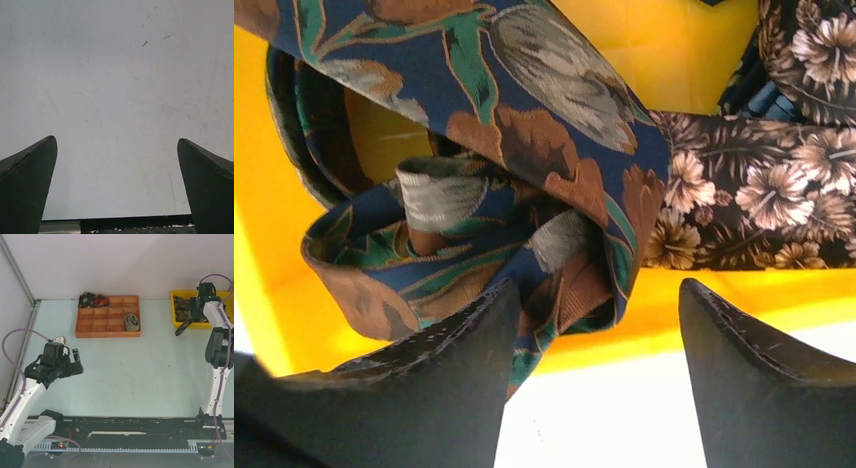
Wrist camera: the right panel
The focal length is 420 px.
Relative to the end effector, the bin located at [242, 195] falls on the left.
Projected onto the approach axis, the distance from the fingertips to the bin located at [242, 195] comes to 1.6 cm.
